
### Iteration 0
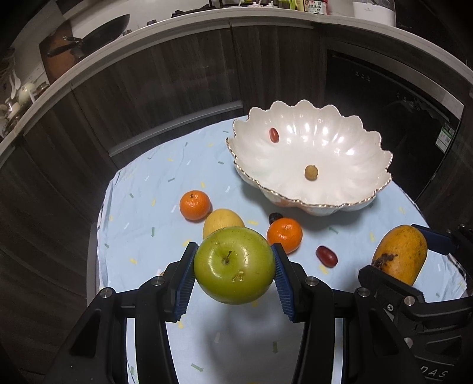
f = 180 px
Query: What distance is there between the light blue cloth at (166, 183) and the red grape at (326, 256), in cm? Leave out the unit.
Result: 30.1

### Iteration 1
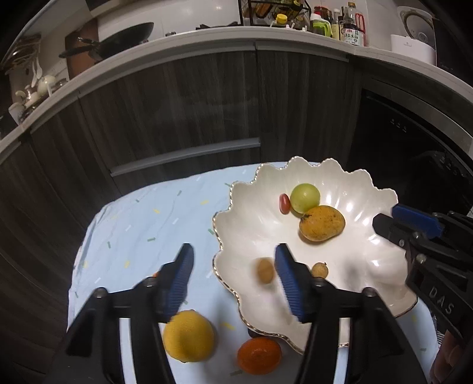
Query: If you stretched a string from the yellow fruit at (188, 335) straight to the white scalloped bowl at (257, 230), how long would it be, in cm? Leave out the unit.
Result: 17.0
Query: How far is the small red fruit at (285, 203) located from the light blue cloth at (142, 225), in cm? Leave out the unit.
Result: 25.2
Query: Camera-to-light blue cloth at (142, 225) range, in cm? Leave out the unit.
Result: 29.9

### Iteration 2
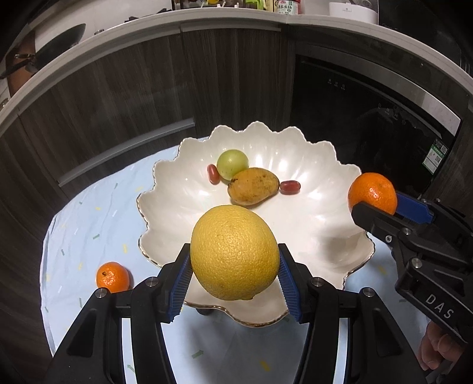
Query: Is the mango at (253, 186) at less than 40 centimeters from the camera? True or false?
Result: true
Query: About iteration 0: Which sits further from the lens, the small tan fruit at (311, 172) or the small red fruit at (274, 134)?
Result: small red fruit
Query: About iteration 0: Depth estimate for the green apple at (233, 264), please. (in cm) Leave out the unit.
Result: 8.8
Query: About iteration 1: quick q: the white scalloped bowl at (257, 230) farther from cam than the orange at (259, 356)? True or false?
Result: true
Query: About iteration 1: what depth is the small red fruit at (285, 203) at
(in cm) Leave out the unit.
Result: 28.1
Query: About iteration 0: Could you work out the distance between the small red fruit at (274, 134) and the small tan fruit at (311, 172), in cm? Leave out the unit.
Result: 12.5
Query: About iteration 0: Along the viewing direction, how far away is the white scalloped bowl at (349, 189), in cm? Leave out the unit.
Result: 25.7
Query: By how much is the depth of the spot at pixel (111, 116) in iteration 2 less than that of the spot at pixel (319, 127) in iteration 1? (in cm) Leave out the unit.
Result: 18.6
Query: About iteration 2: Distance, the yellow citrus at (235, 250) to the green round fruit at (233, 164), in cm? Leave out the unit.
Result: 18.9
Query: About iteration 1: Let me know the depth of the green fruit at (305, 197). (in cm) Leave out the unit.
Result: 25.3
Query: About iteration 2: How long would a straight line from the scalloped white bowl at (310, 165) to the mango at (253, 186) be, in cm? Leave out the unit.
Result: 10.8
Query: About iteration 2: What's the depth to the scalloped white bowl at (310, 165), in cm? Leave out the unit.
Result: 26.6
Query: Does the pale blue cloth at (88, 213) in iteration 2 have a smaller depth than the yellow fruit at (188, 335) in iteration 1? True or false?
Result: false
